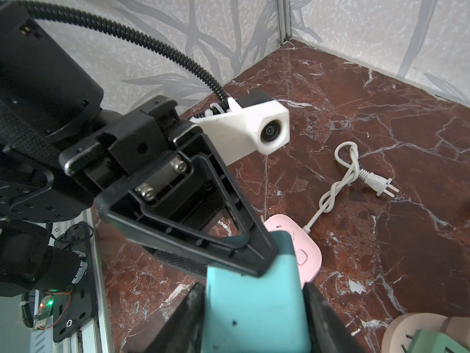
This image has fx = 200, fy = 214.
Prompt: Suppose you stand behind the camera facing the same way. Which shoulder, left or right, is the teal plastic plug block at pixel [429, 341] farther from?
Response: Left

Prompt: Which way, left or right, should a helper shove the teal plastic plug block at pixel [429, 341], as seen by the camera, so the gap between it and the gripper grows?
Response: Right

